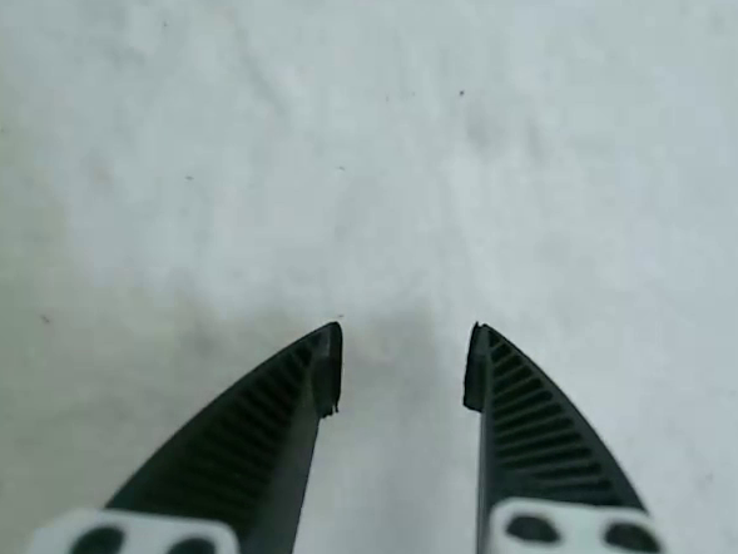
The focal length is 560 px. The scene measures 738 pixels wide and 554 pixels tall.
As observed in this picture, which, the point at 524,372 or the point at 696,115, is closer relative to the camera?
the point at 524,372

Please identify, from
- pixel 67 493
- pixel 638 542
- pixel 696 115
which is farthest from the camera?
pixel 696 115

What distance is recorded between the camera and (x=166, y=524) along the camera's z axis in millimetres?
77

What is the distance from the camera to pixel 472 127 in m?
0.161

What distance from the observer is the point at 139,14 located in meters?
0.152

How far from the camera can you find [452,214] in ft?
0.528

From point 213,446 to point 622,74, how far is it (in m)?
0.152

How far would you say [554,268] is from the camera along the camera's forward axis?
0.164 meters

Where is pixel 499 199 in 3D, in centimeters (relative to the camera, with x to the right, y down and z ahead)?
(3.7, -2.2, 16.2)

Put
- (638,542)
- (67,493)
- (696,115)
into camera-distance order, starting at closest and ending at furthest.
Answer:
(638,542)
(67,493)
(696,115)

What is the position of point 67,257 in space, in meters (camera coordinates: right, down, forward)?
(-0.076, -0.005, 0.145)

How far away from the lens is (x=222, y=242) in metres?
0.150

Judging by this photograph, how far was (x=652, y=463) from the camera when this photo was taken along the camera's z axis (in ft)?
0.538

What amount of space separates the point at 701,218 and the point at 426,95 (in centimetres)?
9.2

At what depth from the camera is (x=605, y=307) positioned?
16.6cm

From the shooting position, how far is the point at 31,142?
14.6cm

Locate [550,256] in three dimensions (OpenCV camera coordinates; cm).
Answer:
(5.3, -0.6, 16.4)

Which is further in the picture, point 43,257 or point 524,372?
point 43,257

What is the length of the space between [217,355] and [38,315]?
44 mm

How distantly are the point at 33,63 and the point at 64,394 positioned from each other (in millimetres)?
84

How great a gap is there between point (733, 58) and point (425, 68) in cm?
9.9

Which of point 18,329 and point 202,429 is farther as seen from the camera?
point 18,329
